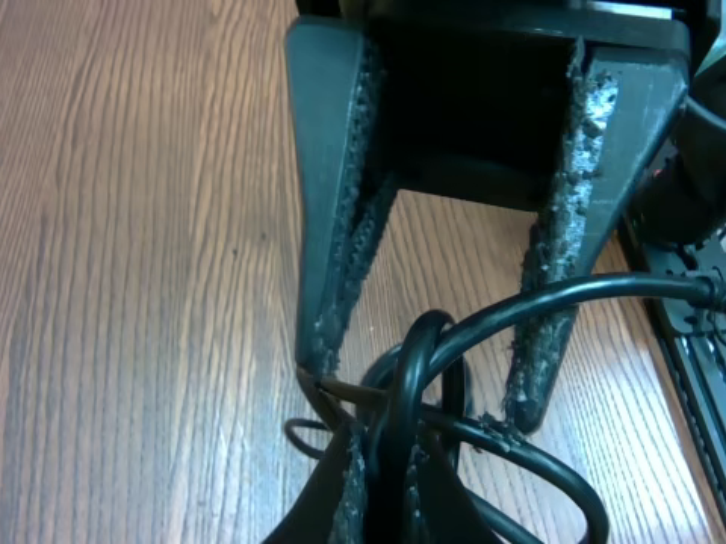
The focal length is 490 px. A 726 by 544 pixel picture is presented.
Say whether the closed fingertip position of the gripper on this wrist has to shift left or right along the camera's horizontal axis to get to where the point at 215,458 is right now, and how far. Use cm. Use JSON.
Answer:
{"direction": "left", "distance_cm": 10.3}

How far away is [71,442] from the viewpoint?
33.8 cm

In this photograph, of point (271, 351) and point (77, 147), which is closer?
point (271, 351)

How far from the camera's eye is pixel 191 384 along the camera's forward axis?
356mm

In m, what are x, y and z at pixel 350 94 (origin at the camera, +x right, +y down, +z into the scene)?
(-0.003, -0.037, 0.104)

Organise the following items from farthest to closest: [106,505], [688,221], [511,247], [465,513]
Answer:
[511,247], [688,221], [106,505], [465,513]

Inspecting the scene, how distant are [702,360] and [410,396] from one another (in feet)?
1.189

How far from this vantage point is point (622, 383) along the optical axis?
36.1 cm

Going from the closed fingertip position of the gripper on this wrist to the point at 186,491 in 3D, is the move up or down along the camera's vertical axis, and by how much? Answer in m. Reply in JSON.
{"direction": "down", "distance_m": 0.109}

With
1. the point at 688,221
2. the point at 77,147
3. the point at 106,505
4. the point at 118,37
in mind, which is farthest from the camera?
the point at 118,37

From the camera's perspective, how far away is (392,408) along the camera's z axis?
0.085m

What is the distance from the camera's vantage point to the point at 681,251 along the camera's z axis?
14.67 inches

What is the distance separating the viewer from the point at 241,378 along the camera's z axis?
35.9 cm

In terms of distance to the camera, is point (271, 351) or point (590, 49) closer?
point (590, 49)

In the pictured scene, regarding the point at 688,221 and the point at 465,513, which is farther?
the point at 688,221

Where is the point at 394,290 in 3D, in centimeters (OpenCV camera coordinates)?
(2.5, 1.5, 39.2)

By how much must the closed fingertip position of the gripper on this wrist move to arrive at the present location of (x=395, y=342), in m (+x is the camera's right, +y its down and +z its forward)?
(0.020, 0.019, 0.278)

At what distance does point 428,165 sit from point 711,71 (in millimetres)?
249

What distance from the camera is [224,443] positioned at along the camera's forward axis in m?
0.339

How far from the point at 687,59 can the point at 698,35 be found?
1.7 centimetres

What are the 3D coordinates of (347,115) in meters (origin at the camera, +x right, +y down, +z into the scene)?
(-0.003, -0.033, 0.104)

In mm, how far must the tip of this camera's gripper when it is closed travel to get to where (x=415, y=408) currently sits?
15

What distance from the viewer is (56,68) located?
0.492 m

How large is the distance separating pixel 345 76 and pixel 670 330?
354 mm

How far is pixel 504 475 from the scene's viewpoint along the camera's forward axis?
0.331 meters

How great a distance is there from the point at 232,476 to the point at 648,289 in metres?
0.303

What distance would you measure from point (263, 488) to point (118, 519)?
3.56 inches
